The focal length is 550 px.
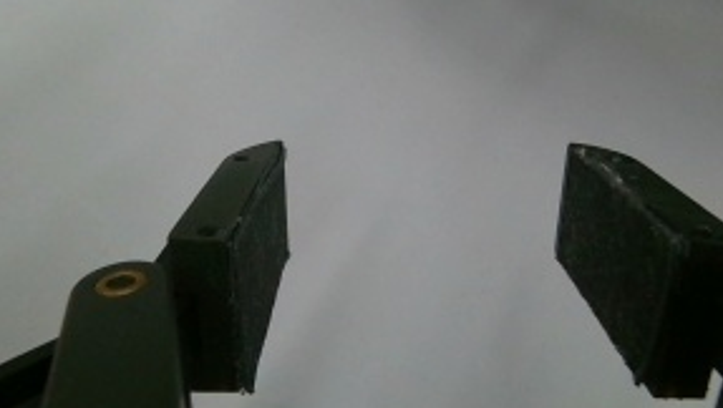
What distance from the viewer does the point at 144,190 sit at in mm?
182

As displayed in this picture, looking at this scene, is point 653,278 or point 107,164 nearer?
point 653,278

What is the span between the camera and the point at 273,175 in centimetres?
9.6

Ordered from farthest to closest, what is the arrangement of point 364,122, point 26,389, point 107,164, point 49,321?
point 364,122 → point 107,164 → point 49,321 → point 26,389

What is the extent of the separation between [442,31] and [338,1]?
4.7cm

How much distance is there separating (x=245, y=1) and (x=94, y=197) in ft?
0.329

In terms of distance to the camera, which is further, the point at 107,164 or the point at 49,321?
the point at 107,164

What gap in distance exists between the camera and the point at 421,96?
0.726 ft

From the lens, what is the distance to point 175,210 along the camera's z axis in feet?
0.596

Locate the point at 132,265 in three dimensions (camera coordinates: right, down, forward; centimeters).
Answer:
(-3.1, 0.8, 7.4)

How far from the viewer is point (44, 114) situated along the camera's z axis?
184mm

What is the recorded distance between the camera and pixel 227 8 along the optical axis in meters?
0.218

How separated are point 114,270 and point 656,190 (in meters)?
0.081

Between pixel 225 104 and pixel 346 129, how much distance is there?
0.046 metres

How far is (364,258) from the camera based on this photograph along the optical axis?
7.45 inches

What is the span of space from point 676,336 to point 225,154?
153mm

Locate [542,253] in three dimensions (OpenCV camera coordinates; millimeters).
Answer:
(68, 18, 205)

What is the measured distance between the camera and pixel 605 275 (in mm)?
91

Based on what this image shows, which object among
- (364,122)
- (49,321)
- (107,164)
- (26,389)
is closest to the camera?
(26,389)

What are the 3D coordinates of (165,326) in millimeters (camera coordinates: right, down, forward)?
(-22, 14, 62)

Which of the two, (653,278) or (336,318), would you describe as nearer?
(653,278)

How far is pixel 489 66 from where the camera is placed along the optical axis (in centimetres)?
23.6

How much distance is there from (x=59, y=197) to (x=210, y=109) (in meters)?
0.058
